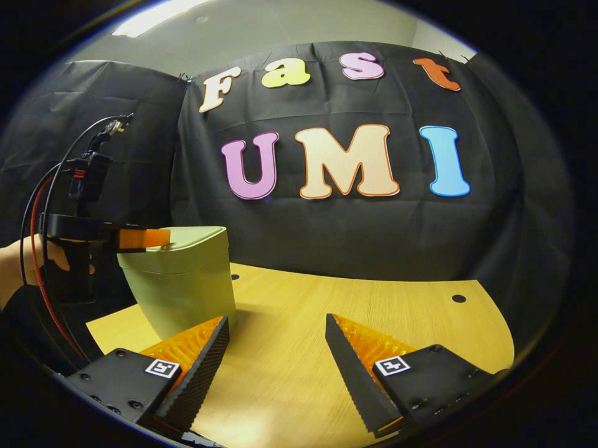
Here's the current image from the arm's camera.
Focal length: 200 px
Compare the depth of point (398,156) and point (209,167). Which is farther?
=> Point (209,167).
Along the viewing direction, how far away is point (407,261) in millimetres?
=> About 660 mm.
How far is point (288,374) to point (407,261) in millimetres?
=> About 599 mm.
